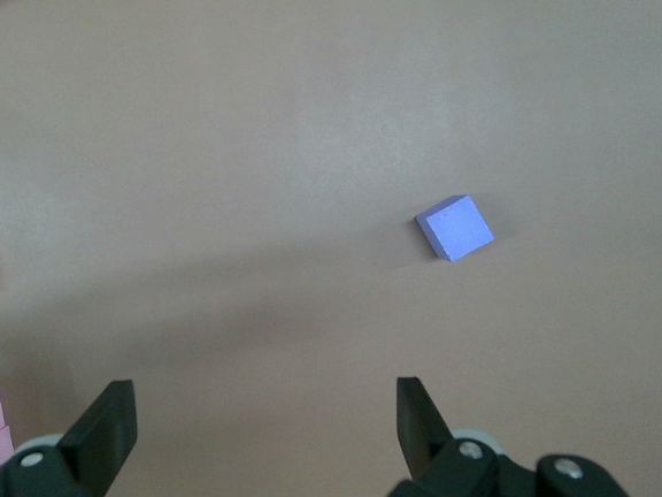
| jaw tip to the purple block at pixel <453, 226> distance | 417 mm |
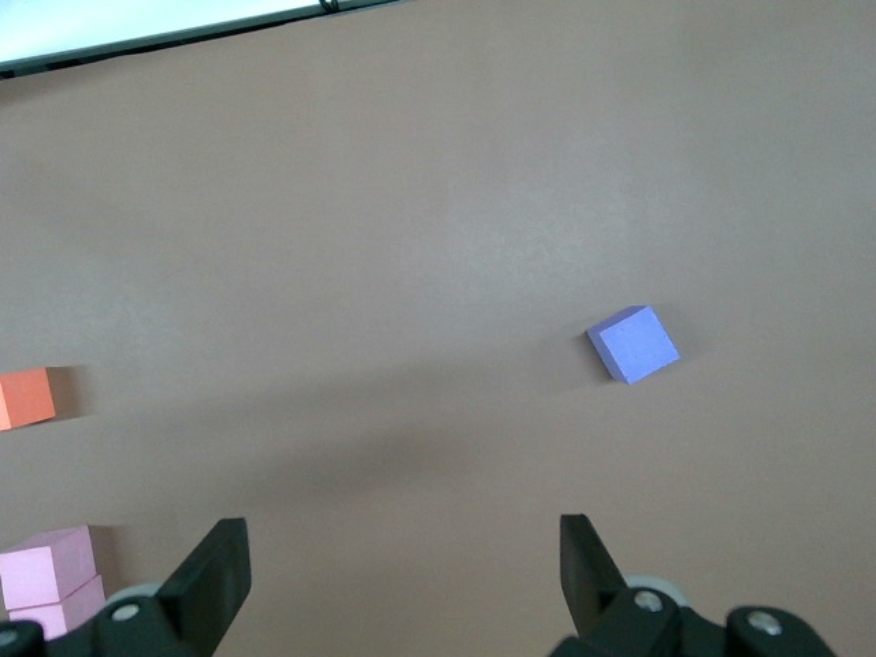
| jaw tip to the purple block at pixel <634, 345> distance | 423 mm |
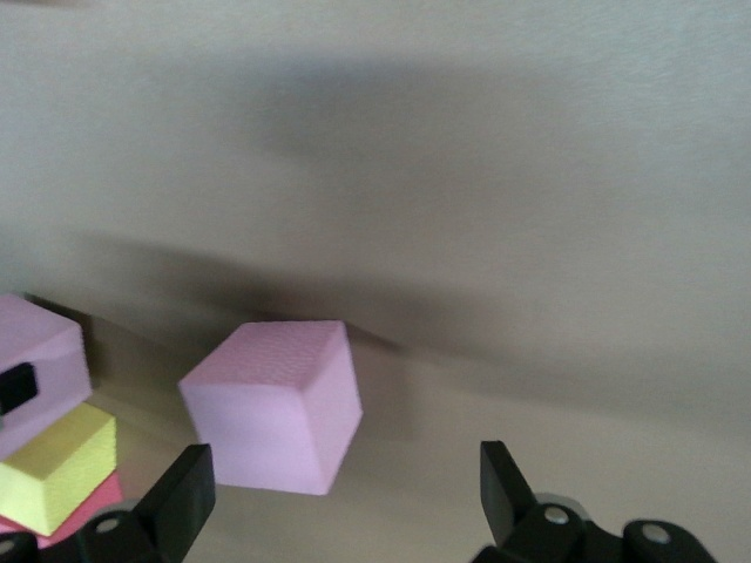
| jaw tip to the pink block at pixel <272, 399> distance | 46 mm |
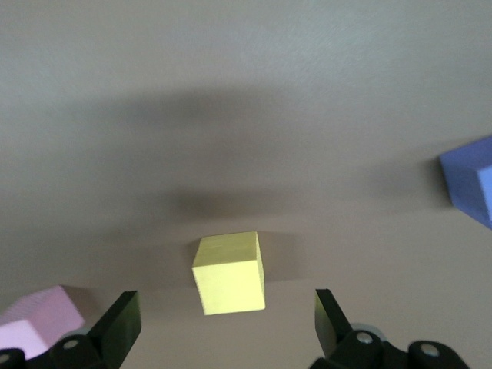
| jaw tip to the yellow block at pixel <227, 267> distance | 120 mm |
